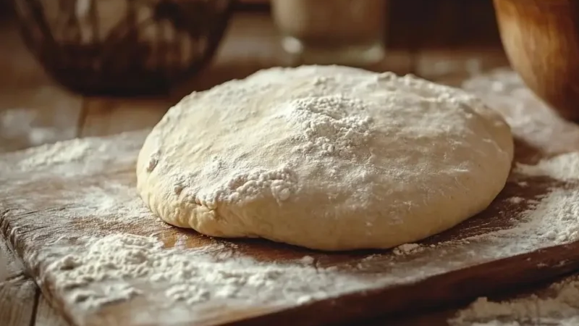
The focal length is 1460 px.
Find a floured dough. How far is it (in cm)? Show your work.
Location: (326, 157)
Edge pixels: (136, 166), (510, 154)
Size in pixels = √((510 − 136)² + (166 − 154)²) = 374 px
Real size ≈ 16.9 cm
Depth = focal length × real size ÷ size in pixels = 1460 × 16.9 ÷ 374 = 66.0 cm
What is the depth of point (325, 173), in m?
0.641
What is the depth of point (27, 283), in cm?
64.0
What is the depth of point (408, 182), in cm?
64.1
